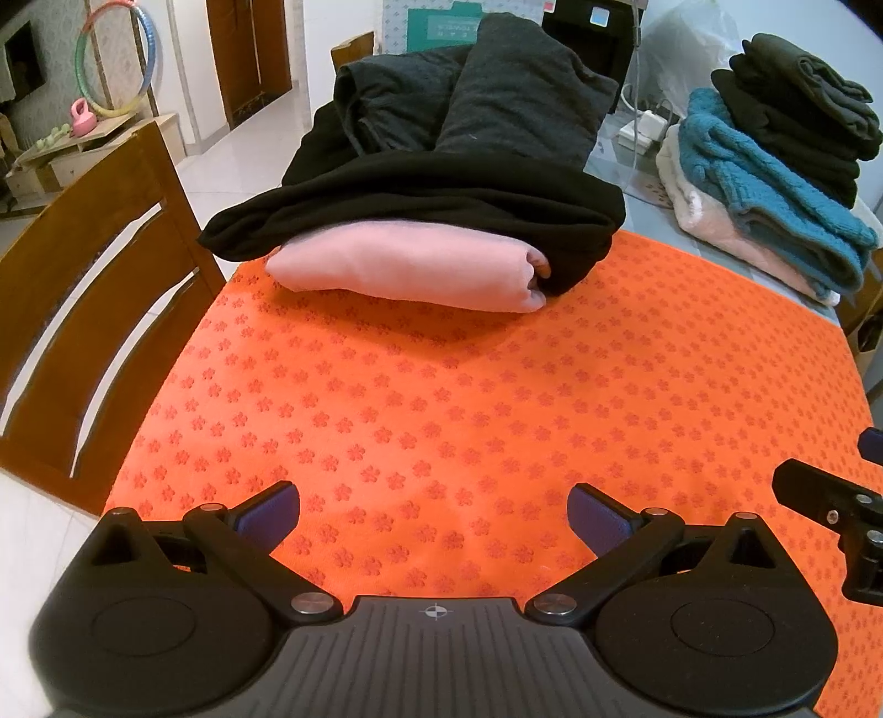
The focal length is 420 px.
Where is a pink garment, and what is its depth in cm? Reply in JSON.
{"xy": [409, 268], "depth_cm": 24.8}
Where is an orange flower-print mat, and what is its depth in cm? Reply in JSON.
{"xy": [469, 398], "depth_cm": 26.4}
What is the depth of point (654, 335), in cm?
30.9
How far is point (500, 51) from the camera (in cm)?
26.8
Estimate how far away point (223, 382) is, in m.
0.256
